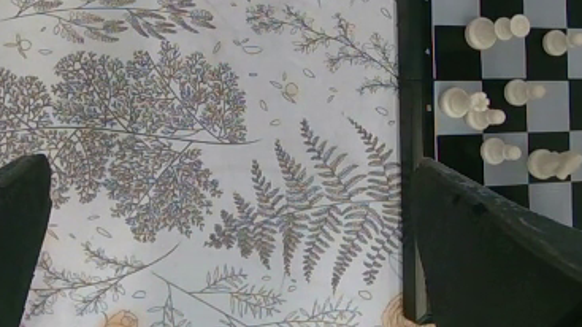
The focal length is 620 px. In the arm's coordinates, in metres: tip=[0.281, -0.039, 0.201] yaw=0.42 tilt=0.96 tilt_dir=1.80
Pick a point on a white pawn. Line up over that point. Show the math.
White pawn: pixel (519, 92)
Where the gripper would land: (139, 150)
Offset right in the picture ~ 0.224 m
Offset up in the picture ~ 0.036 m
Picture right, in the arm's axes = (cos(yaw), sin(yaw)) = (cos(0.42), sin(0.42)) = (0.913, 0.408)
Picture up, in the arm's axes = (-sin(yaw), cos(yaw)) = (-0.408, 0.913)
Move = offset right * picture right + offset up * picture up = 0.224 * (0.913, 0.408) + 0.036 * (-0.408, 0.913) = (0.190, 0.124) m
Goal = tip + move = (0.281, -0.039) + (0.190, 0.124) = (0.471, 0.085) m
Distance to move = sqrt(0.190**2 + 0.124**2) = 0.227 m
Lined up before moving (within 0.02 m)? 0.227 >= 0.02, so no
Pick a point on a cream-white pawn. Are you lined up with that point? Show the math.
Cream-white pawn: pixel (557, 42)
Where the gripper would land: (139, 150)
Offset right in the picture ~ 0.252 m
Offset up in the picture ~ 0.068 m
Picture right, in the arm's axes = (cos(yaw), sin(yaw)) = (cos(0.42), sin(0.42)) = (0.913, 0.408)
Picture up, in the arm's axes = (-sin(yaw), cos(yaw)) = (-0.408, 0.913)
Move = offset right * picture right + offset up * picture up = 0.252 * (0.913, 0.408) + 0.068 * (-0.408, 0.913) = (0.202, 0.165) m
Goal = tip + move = (0.281, -0.039) + (0.202, 0.165) = (0.483, 0.126) m
Distance to move = sqrt(0.202**2 + 0.165**2) = 0.261 m
Lined up (within 0.02 m)? 0.261 >= 0.02, so no
